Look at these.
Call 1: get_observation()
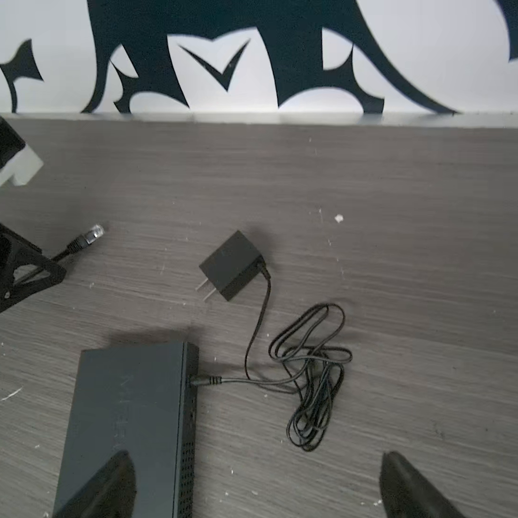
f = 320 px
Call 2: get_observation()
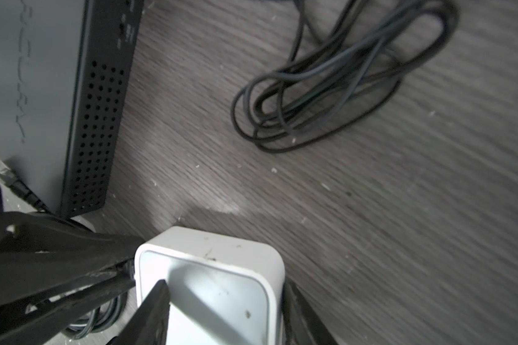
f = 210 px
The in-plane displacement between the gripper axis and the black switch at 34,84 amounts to 105 mm to the left and 78 mm up.
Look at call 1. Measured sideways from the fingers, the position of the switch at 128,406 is 102 mm to the left.
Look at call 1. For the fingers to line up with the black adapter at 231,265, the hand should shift 21 mm to the left.
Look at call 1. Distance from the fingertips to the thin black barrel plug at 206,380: 170 mm.
